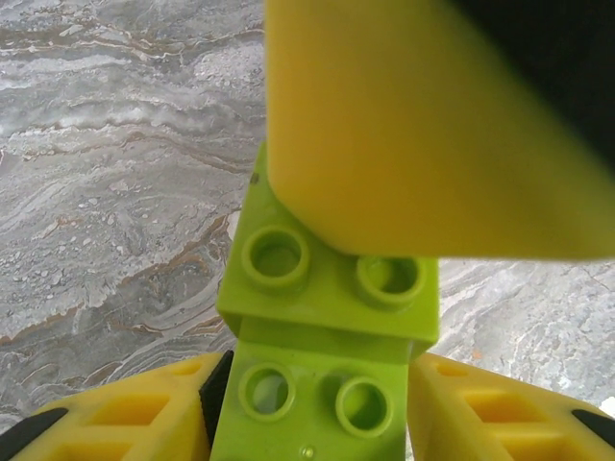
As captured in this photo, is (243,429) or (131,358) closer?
(243,429)

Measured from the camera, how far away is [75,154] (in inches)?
8.61

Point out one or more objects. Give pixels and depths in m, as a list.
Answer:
- green toy block (327,318): 0.058 m

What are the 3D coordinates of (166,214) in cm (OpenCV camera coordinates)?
(-7.8, -0.9, 20.1)

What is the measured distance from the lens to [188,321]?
0.177 meters

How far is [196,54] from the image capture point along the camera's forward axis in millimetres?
251

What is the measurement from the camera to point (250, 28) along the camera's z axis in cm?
26.1

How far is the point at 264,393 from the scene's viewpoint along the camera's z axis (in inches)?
2.63

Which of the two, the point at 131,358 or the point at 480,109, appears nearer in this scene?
the point at 480,109

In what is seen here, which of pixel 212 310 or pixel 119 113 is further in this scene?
pixel 119 113

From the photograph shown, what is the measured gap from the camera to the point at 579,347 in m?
0.169

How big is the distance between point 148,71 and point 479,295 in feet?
0.789

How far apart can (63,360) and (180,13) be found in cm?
23.8

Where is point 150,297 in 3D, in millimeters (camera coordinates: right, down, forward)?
(-79, 32, 182)

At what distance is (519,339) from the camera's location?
0.171 metres

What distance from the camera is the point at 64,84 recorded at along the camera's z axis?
0.794 feet

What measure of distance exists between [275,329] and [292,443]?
0.065 feet

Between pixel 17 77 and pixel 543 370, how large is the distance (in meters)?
0.347
